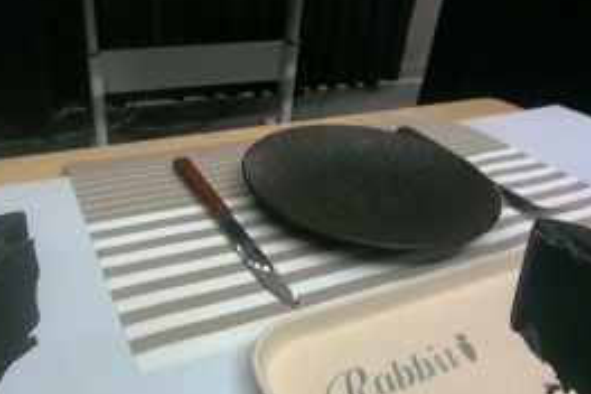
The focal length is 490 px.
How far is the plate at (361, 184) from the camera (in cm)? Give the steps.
True size ≈ 20.4 cm
Opposite edges: (242, 165), (500, 208)
Apparent size = √((500 - 242)² + (208 - 165)²) = 262 px
Depth = focal length × true size / apparent size = 490 × 20.4 / 262 = 38.2 cm
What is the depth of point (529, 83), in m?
1.267
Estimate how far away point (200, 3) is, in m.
1.927
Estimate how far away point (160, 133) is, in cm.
204.0
